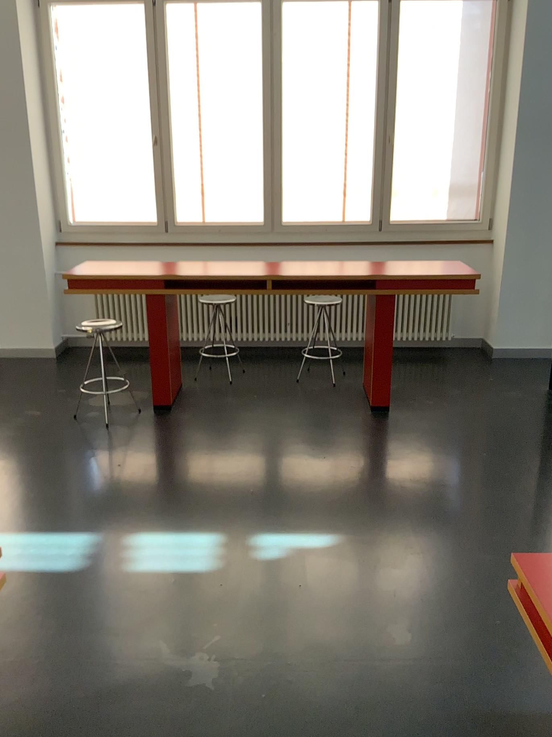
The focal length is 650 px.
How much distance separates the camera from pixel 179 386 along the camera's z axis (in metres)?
4.61

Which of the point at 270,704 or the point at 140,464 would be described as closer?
the point at 270,704

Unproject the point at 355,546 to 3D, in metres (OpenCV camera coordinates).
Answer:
(0.33, 0.75, 2.74)

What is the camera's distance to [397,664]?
6.90 ft

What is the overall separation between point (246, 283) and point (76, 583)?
206cm

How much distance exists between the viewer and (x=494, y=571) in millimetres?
2571

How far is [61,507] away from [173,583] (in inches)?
32.6

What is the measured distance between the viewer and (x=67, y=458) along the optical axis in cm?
352

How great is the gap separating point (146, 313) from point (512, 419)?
2.39m

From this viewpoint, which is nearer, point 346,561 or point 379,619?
point 379,619

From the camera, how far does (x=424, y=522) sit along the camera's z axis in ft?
9.58

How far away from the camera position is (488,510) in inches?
118

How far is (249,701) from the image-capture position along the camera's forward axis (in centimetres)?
196

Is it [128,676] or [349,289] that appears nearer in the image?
[128,676]

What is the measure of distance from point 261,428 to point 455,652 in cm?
198

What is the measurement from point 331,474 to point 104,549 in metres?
1.22

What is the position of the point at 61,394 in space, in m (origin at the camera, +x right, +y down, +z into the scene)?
(-1.49, 0.19, 4.49)

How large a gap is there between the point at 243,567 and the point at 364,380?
1834 millimetres

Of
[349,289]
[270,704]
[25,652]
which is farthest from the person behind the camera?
[349,289]

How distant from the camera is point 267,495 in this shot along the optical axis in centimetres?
316

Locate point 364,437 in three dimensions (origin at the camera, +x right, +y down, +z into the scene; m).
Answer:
(0.52, 0.40, 3.80)

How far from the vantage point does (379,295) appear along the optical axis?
399 cm

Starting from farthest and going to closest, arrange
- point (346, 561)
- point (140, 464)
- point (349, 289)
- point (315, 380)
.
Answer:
point (315, 380), point (349, 289), point (140, 464), point (346, 561)
